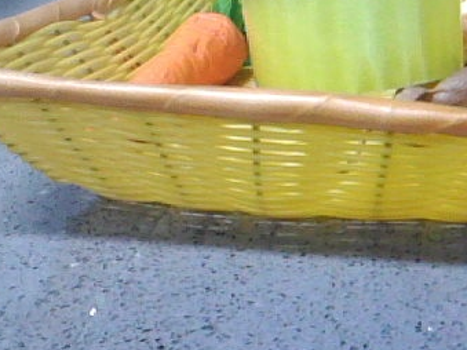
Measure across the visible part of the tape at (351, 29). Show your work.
Physical size ≈ 10.4 cm
Edge pixels: (250, 50), (460, 26)
Apparent size = √((460 − 250)² + (50 − 26)²) = 211 px
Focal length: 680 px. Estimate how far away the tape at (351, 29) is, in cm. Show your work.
Distance = focal length × physical size / apparent size = 680 × 10.4 / 211 = 33.5 cm
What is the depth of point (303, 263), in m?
0.26
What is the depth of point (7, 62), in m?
0.29
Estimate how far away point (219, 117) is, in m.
0.23
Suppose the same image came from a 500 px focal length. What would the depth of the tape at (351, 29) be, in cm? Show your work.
Distance = focal length × physical size / apparent size = 500 × 10.4 / 211 = 24.6 cm
